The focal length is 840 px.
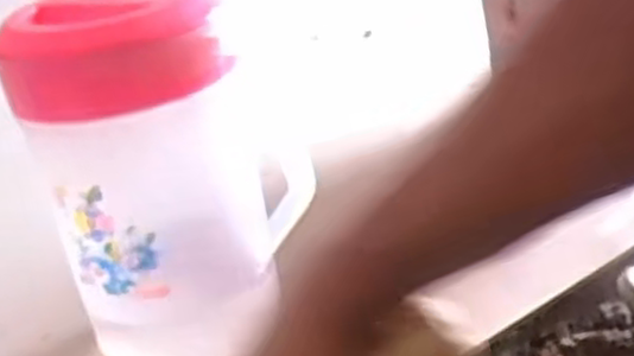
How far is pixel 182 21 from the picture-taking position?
519 millimetres

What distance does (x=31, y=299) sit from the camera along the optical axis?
0.95 m

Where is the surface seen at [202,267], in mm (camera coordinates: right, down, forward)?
(-87, 68, 653)

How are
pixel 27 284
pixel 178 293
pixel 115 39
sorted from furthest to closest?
pixel 27 284
pixel 178 293
pixel 115 39

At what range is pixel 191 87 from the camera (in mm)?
536

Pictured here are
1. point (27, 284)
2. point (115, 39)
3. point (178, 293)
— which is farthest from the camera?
point (27, 284)

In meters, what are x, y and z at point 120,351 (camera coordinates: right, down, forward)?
(-0.141, 0.125, 0.623)

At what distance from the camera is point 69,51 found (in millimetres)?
501

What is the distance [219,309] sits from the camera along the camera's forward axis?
62.9 cm

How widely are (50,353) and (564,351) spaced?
1.335 feet

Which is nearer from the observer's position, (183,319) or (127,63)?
(127,63)

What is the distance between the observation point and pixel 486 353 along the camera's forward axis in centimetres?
61.1

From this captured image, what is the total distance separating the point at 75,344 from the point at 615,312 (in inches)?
16.82

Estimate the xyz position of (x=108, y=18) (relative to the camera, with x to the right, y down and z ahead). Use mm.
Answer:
(-127, -98, 519)

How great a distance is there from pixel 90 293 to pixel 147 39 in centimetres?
19.8

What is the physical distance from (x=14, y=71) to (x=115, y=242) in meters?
0.13

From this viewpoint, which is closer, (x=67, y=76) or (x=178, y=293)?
(x=67, y=76)

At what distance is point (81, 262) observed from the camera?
0.59 m

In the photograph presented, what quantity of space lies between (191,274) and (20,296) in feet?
1.29

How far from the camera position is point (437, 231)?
31.7 cm

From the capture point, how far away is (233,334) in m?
0.64

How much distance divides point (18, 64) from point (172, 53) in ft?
0.30

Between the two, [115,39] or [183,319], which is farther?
[183,319]
